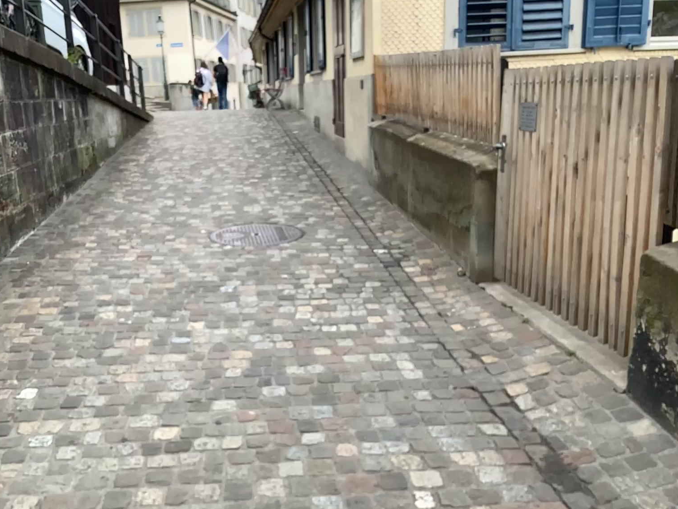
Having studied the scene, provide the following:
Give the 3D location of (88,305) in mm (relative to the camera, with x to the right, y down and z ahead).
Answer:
(-1408, 285, 3971)

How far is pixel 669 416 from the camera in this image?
257 centimetres

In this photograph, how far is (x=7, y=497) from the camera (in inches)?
87.7

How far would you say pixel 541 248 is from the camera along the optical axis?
372 cm

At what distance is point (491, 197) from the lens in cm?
417

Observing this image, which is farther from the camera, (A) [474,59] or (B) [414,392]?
(A) [474,59]

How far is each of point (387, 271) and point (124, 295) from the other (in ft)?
5.46

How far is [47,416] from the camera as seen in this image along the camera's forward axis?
2736 millimetres

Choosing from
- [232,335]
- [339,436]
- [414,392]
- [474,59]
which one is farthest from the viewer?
[474,59]

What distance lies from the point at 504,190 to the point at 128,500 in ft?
8.89

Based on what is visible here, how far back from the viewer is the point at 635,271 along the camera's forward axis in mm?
2876

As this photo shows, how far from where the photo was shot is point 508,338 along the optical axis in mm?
3570

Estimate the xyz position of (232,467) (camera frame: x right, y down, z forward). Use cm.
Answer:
(-37, 73, 245)

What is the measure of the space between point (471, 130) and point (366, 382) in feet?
6.90

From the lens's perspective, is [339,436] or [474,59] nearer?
[339,436]

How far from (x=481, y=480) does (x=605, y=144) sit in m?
1.51

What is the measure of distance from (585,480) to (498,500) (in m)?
0.32

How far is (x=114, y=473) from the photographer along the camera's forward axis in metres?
2.38

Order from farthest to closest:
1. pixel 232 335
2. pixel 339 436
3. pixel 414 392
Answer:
pixel 232 335
pixel 414 392
pixel 339 436

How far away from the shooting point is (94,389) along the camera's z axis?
9.75 ft

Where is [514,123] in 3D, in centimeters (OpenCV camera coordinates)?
(94, -70, 396)

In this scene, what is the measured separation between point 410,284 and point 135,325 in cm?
168
